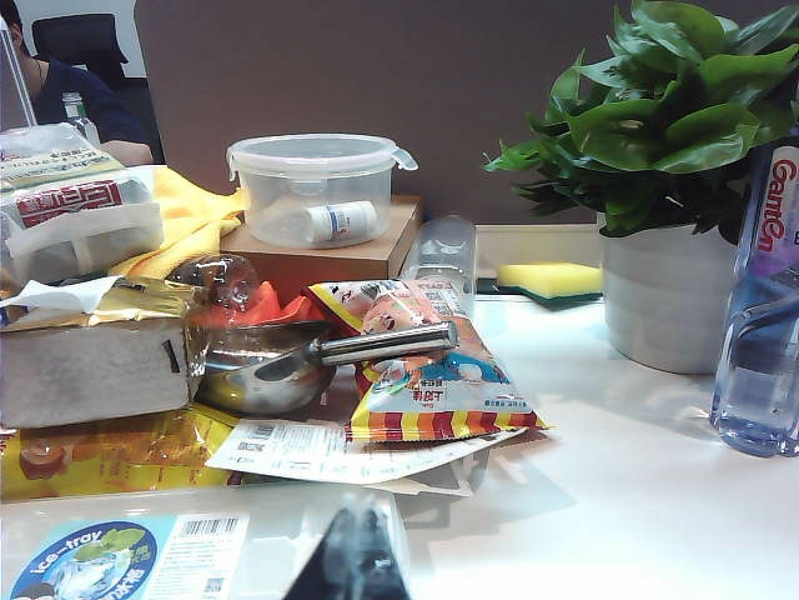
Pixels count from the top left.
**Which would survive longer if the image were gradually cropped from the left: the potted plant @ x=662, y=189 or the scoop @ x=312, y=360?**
the potted plant

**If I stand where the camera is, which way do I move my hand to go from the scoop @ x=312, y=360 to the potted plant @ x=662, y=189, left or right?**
right

